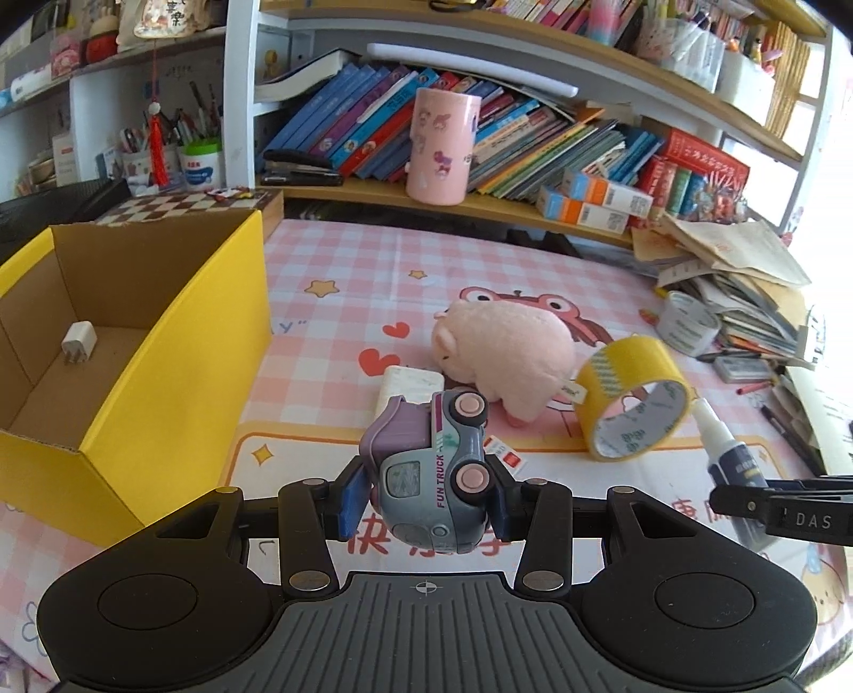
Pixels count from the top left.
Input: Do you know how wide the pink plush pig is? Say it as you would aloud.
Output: Ten centimetres
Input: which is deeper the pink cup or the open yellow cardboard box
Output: The pink cup
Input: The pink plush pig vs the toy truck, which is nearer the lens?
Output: The toy truck
